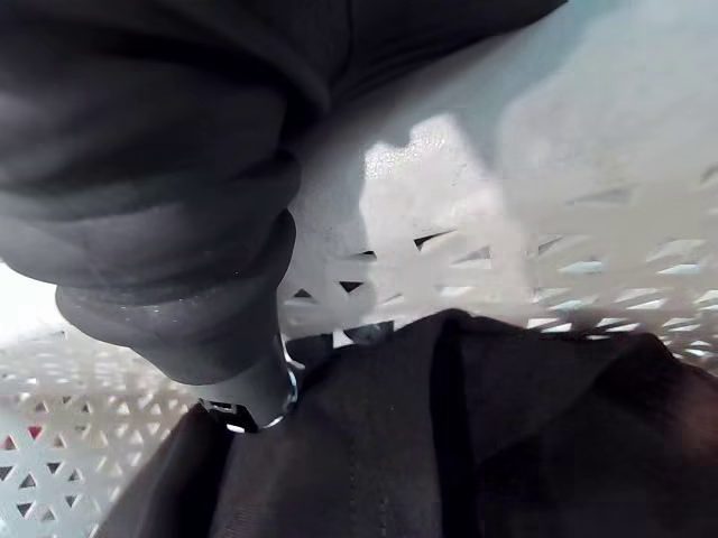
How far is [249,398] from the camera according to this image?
8.7cm

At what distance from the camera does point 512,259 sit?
0.082 m

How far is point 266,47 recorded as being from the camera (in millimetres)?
39

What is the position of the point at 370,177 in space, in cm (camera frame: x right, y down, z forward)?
(0.4, -2.0, 6.5)

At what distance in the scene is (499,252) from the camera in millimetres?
80

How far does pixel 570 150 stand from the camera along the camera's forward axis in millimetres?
62

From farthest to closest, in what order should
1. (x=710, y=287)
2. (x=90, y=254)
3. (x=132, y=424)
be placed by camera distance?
(x=132, y=424)
(x=710, y=287)
(x=90, y=254)

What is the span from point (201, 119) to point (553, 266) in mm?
84

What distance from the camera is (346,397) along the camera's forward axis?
3.76 inches

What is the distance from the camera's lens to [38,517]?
129mm

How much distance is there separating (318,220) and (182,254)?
3.2cm

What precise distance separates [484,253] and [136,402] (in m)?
0.170

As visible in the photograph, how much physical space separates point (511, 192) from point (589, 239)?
0.087 ft

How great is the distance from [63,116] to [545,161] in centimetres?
7.2

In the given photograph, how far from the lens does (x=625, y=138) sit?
0.061 metres

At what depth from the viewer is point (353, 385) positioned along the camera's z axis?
98 mm

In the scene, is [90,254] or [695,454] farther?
[695,454]

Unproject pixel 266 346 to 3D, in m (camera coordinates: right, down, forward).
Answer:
(-0.018, 0.014, 0.075)

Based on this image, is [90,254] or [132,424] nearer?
[90,254]

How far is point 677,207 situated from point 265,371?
0.099 m

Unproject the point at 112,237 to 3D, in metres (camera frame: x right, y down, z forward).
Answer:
(-0.030, -0.006, 0.043)

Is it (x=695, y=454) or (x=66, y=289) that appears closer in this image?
(x=66, y=289)

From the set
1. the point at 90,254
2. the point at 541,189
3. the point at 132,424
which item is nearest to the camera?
the point at 90,254
